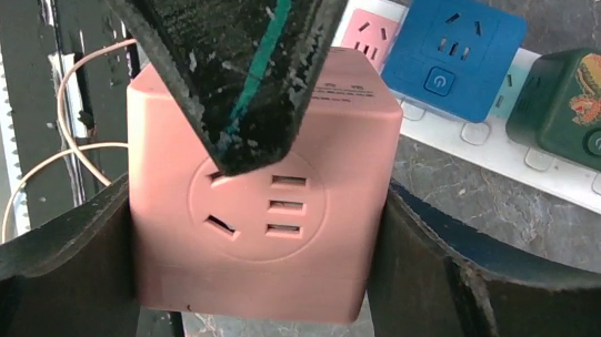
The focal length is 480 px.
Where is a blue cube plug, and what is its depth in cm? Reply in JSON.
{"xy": [454, 50], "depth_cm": 25.2}
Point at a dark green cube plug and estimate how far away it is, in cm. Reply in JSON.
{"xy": [598, 105], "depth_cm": 23.8}
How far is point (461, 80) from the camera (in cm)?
25.0
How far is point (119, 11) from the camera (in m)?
0.069
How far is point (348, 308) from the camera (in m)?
0.122
